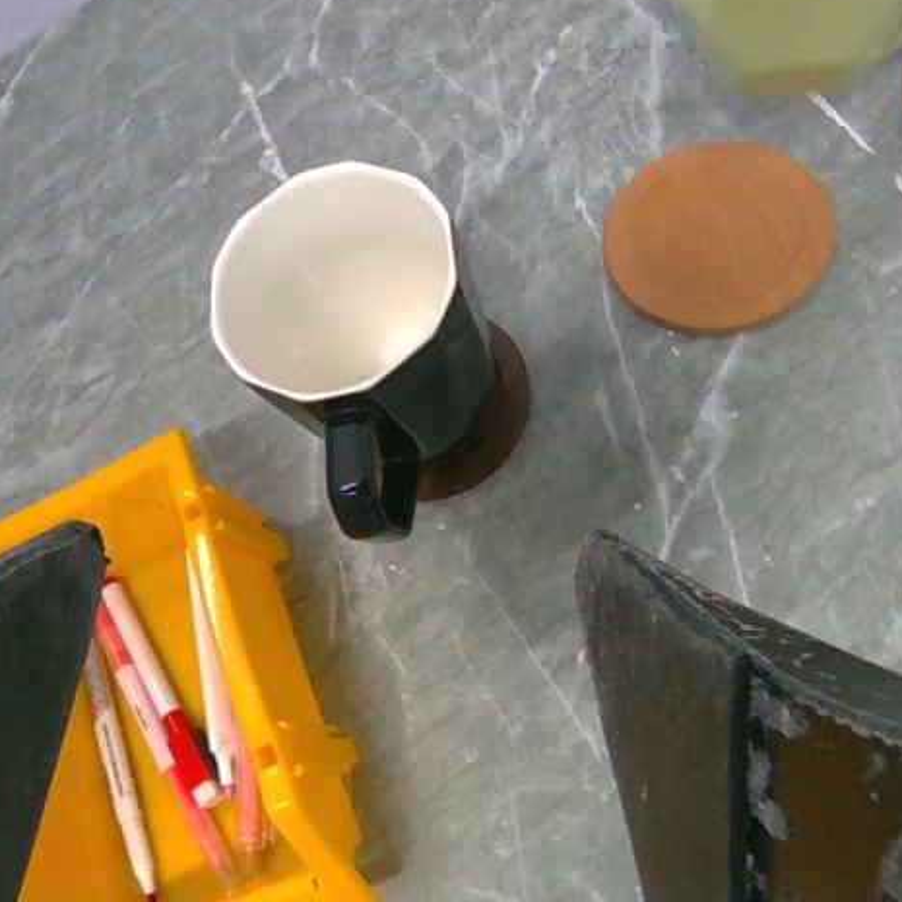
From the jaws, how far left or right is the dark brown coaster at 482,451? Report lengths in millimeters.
52 right
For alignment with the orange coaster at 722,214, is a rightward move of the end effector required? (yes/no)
yes
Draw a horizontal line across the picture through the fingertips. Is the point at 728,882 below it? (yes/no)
yes
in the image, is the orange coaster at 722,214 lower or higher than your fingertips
higher
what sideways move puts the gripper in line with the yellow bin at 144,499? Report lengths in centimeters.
8.5 left
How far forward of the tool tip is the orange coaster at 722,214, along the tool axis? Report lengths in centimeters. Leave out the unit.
21.5
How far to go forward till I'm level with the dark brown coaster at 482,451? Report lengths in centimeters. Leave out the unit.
13.8
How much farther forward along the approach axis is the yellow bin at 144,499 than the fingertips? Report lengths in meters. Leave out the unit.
0.112
